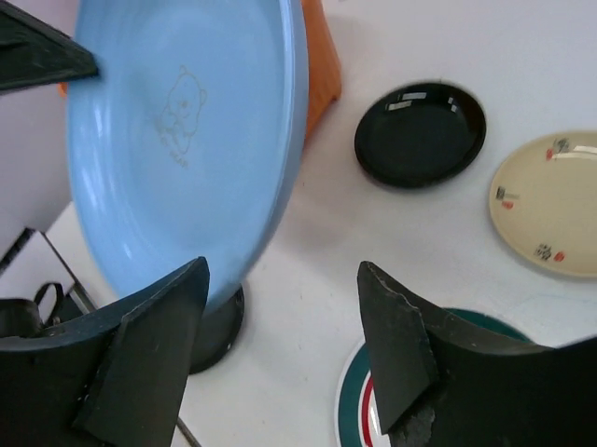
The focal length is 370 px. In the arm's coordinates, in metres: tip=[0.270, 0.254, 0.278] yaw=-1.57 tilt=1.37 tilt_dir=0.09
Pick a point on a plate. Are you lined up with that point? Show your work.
Plate: pixel (544, 186)
Spot straight below the gripper: (396, 353)
Offset right in the image ~ 0.166 m
Offset up in the image ~ 0.151 m
Image right, in the arm's axes = (cos(yaw), sin(yaw)) = (cos(-1.57), sin(-1.57)) = (0.001, -1.000)
Image up, in the arm's axes = (-sin(yaw), cos(yaw)) = (1.000, 0.001)
Move = offset right * image right + offset up * image up = 0.166 * (0.001, -1.000) + 0.151 * (1.000, 0.001) = (0.151, -0.166) m
Target = tip + move = (0.270, 0.254) + (0.151, -0.166) = (0.421, 0.088) m
Length of the move = sqrt(0.151**2 + (-0.166)**2) = 0.224 m
Lined up (within 0.02 m)? 0.224 >= 0.02, so no
